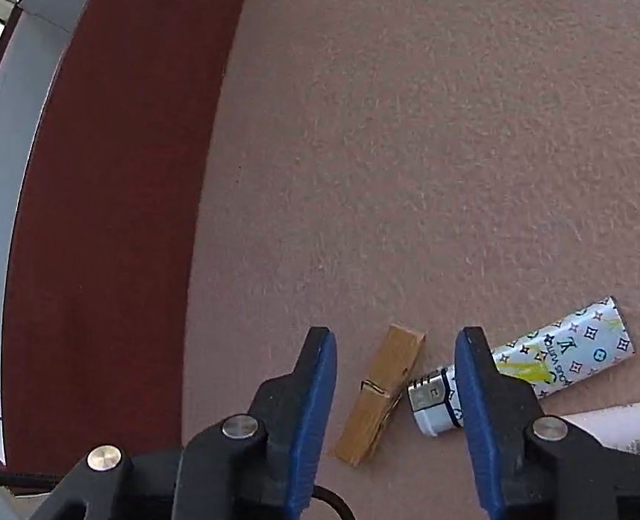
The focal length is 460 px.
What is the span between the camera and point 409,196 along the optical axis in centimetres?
18.6

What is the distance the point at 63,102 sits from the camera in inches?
6.74

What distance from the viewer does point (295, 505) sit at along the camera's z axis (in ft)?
0.230

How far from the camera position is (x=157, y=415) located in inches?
8.64

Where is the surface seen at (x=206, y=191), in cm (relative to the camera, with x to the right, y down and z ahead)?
(-6.4, -3.7, 24.9)

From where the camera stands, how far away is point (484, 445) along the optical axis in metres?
0.077

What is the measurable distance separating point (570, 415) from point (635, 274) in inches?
2.17

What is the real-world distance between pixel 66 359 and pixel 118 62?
138 millimetres

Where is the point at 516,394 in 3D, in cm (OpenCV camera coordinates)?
(3.9, 2.8, 8.6)

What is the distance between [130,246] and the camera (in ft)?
0.686

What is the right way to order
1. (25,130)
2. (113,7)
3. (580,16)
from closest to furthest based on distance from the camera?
(580,16) → (113,7) → (25,130)

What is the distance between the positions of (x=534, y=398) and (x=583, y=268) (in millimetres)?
84

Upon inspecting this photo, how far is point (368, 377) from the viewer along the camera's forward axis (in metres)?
0.171

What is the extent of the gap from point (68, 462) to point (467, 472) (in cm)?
16.8

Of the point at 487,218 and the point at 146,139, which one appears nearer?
the point at 487,218

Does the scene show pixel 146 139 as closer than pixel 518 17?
No

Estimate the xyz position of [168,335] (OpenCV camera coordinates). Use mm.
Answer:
(-80, 40, 229)

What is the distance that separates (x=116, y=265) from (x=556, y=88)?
0.208 metres

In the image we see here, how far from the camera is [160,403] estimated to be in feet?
0.727

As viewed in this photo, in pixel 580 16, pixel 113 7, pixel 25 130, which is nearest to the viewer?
pixel 580 16

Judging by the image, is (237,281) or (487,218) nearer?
(487,218)

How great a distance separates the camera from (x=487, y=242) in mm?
166

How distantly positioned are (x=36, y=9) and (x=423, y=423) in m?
0.406
